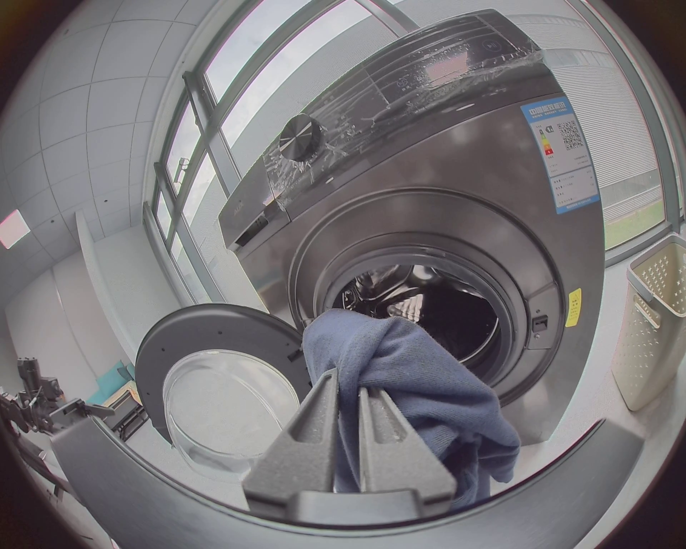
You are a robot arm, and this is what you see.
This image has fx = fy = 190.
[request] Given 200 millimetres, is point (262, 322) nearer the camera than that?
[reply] no
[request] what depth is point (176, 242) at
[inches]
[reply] 92.7 inches
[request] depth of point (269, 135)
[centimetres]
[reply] 101.0 centimetres
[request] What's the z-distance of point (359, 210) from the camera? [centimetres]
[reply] 21.8 centimetres
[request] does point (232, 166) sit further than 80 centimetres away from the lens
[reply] yes
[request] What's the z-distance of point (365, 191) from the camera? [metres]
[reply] 0.201 metres
